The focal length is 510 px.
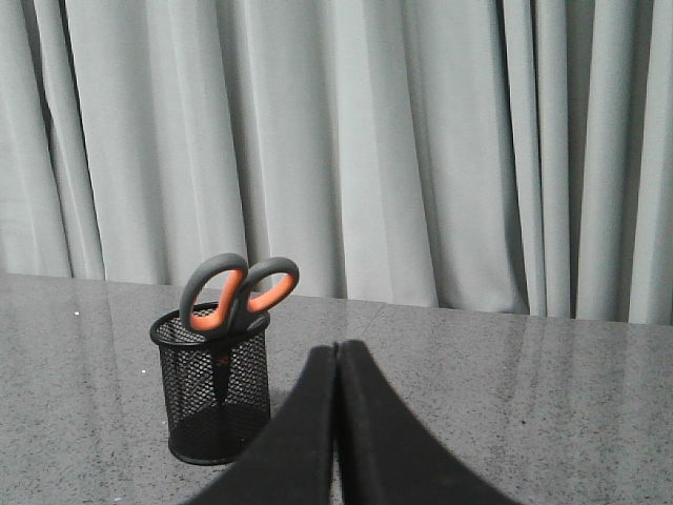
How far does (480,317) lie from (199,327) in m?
0.402

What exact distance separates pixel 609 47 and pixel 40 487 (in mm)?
668

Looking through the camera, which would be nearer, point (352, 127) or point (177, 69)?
point (352, 127)

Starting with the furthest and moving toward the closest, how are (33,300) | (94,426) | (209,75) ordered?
(33,300)
(209,75)
(94,426)

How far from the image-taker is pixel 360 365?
9.9cm

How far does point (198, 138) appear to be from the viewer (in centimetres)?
73.7

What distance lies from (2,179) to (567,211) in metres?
0.922

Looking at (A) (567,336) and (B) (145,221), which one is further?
(B) (145,221)

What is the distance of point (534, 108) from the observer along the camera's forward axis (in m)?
0.614

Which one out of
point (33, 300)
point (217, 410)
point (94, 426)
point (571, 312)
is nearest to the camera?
point (217, 410)

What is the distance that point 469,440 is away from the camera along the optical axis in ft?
1.307

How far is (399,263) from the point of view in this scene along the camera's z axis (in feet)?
2.245

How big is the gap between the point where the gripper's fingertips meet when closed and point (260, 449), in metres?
0.045

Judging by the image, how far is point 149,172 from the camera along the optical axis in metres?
0.823

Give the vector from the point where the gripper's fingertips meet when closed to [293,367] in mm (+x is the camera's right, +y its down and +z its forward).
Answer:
(-49, 98, 413)

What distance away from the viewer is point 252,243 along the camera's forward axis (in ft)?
2.583

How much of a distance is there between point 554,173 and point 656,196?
10.8 cm

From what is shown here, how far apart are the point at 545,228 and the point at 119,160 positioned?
627mm

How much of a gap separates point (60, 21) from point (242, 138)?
34.1 centimetres

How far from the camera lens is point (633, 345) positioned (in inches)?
21.58

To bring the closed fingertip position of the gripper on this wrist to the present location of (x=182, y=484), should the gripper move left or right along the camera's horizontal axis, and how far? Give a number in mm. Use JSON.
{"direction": "left", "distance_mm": 110}

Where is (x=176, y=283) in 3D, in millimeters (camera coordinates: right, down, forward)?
(-276, 70, 867)

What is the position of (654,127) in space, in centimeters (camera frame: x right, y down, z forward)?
(34.0, -12.3, 56.3)

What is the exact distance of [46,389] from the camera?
504 millimetres

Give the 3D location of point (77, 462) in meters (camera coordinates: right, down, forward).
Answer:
(-0.197, 0.165, 0.389)

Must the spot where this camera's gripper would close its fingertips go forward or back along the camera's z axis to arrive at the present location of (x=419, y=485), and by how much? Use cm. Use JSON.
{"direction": "back", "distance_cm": 5.4}

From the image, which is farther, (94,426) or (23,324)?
(23,324)
